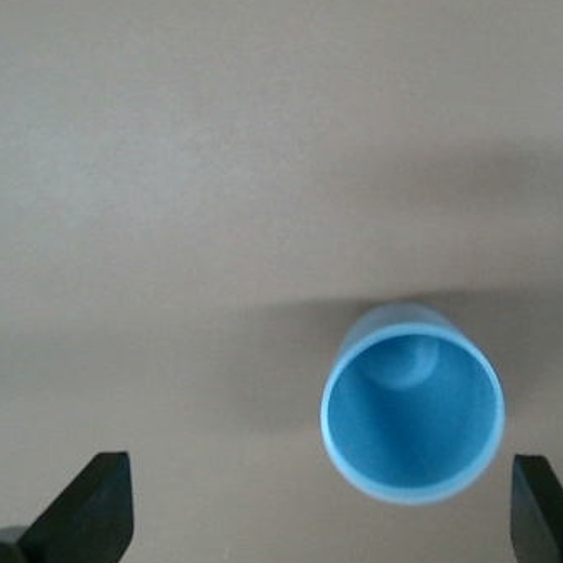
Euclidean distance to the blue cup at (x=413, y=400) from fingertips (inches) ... 7.5
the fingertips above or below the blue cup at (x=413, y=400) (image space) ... below
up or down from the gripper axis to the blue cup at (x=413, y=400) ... down
